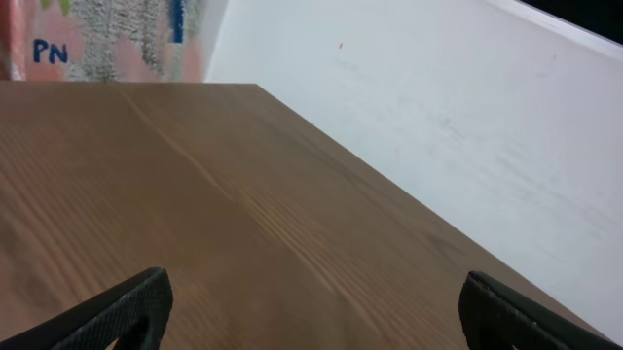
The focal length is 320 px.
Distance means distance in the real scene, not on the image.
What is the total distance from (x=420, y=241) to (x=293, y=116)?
376mm

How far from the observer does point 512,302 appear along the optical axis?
2.83 inches

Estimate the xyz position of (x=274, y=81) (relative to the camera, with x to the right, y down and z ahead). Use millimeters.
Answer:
(-97, -235, 787)

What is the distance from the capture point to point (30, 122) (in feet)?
1.131

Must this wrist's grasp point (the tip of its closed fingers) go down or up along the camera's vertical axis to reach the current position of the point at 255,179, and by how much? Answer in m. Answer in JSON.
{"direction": "up", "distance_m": 0.028}

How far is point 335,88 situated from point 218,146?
34.0 centimetres

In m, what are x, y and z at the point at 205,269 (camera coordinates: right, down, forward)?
(-0.100, 0.088, 0.293)

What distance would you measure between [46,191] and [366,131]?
55.1cm

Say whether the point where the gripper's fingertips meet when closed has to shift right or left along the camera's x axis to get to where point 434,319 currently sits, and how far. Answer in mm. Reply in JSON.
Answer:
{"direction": "right", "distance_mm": 144}

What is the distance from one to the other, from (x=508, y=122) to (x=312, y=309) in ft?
1.569

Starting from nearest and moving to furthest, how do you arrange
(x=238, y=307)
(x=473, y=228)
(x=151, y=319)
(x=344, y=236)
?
(x=151, y=319) → (x=238, y=307) → (x=344, y=236) → (x=473, y=228)

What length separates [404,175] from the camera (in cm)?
66.3

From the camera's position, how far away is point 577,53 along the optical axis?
0.490 meters

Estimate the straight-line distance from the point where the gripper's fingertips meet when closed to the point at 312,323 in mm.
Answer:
227

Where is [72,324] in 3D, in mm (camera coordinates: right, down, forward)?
(-47, 29, 61)

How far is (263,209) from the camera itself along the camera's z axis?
15.68 inches

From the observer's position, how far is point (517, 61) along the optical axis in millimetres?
530

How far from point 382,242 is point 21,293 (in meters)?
0.382

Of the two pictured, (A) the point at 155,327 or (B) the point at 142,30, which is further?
(B) the point at 142,30

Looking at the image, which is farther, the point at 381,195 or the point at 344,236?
the point at 381,195

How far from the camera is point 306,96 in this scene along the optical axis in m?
0.748

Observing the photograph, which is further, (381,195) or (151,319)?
(381,195)

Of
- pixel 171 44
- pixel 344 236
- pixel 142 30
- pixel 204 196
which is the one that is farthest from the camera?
pixel 171 44

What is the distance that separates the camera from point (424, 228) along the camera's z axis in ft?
1.784

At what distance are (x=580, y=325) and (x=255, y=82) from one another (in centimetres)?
82.9

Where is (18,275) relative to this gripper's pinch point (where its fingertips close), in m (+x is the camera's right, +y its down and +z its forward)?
(-0.209, 0.037, 0.127)

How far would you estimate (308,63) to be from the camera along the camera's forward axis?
731 mm
